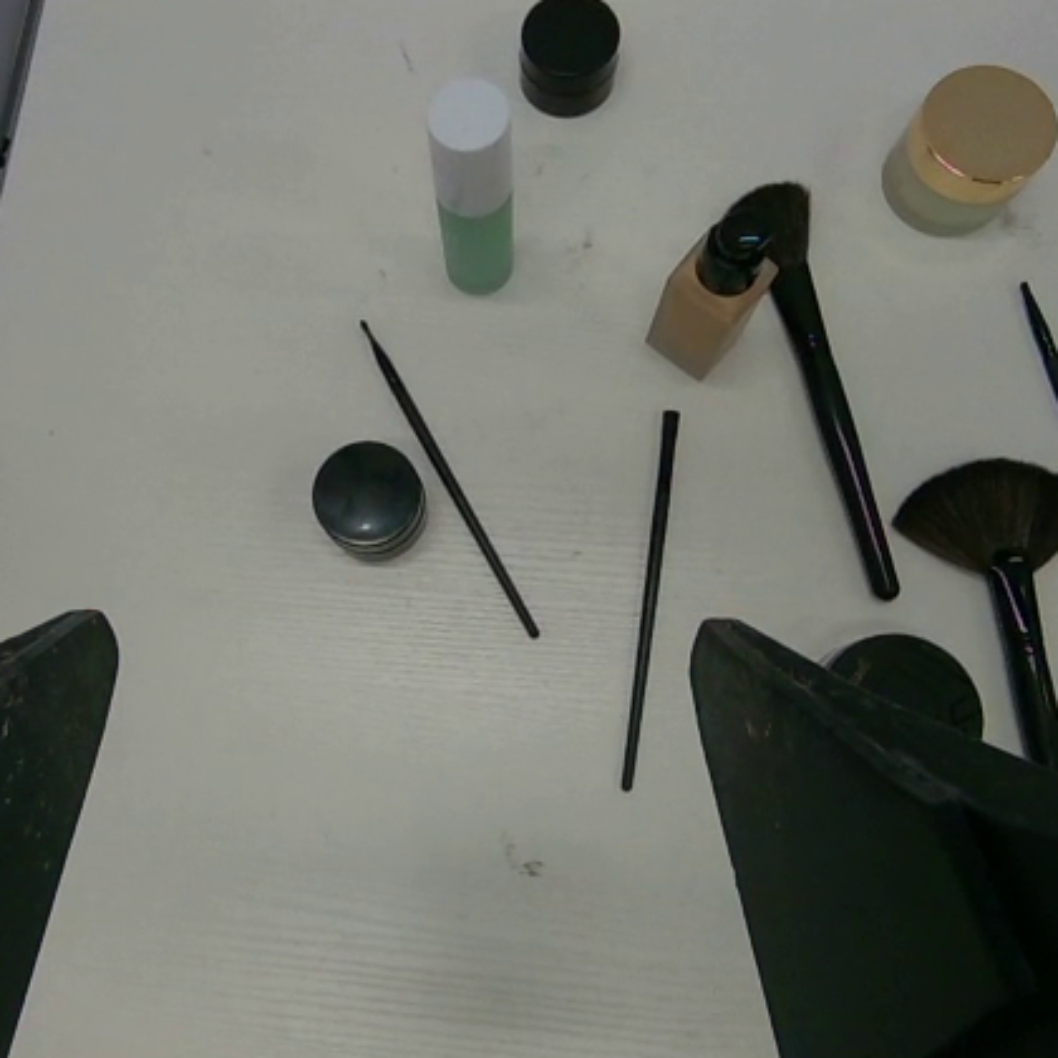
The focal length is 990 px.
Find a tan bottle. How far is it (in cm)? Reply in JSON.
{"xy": [714, 290], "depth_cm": 36.8}
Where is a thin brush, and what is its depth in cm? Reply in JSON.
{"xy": [1034, 311], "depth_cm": 42.7}
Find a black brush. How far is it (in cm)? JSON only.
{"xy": [993, 517], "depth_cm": 40.2}
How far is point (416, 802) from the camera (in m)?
0.40
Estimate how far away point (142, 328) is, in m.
0.46
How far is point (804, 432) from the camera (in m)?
0.43
